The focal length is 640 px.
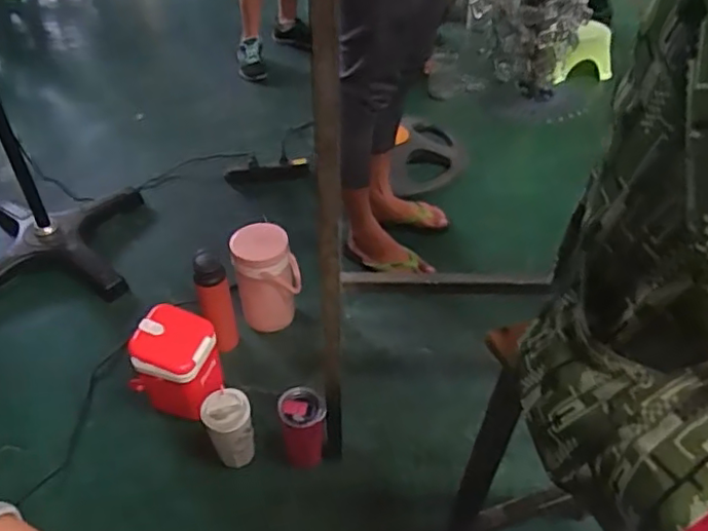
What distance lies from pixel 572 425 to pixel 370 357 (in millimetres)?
1071

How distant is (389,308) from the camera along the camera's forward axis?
173.1 cm

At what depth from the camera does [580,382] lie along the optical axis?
2.031ft

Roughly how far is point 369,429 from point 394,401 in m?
0.123

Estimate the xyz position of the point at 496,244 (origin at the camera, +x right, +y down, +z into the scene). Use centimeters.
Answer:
(47.2, -6.8, 224.9)

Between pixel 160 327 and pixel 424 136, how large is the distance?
143.5 centimetres

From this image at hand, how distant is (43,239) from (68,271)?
0.524 feet

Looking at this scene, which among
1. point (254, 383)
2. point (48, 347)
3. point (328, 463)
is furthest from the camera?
point (48, 347)

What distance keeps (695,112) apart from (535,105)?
111.8cm

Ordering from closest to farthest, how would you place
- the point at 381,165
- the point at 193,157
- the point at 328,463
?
the point at 328,463 → the point at 381,165 → the point at 193,157

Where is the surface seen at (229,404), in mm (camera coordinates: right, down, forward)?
(-254, 281, 1267)

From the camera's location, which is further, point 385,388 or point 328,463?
point 385,388

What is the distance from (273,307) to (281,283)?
6.5cm

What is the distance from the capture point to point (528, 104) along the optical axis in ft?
4.997

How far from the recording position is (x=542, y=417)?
2.182ft

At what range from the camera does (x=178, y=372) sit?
1298 mm

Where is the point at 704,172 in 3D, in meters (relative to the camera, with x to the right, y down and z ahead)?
(0.218, -0.059, 0.439)

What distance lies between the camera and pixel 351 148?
1631mm

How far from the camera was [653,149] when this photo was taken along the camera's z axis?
0.539 metres

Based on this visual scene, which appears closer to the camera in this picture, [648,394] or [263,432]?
[648,394]

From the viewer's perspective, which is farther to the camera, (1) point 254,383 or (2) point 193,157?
(2) point 193,157

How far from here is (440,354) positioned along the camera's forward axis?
164.9 cm

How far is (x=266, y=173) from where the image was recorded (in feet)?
7.291
